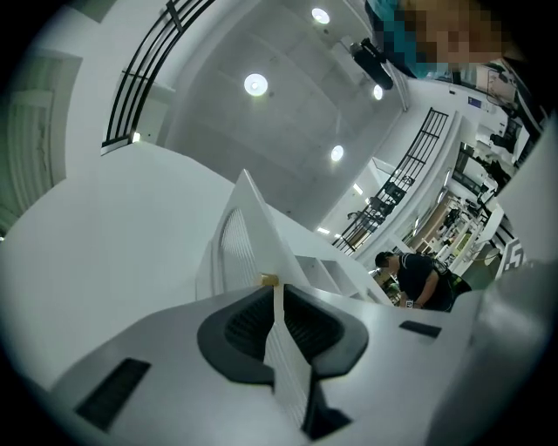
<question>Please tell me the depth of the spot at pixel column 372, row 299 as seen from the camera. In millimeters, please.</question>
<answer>1460 millimeters.</answer>
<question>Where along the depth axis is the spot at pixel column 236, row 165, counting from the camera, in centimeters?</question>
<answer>375.7 centimeters.</answer>
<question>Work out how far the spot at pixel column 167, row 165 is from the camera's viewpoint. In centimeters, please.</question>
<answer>121.5 centimeters.</answer>
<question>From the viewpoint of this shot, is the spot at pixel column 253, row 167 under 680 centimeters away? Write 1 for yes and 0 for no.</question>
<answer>1</answer>
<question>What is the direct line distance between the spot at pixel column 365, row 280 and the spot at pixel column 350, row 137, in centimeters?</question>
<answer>474.9 centimeters.</answer>
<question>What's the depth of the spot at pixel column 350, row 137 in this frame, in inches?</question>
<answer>156.5 inches.</answer>
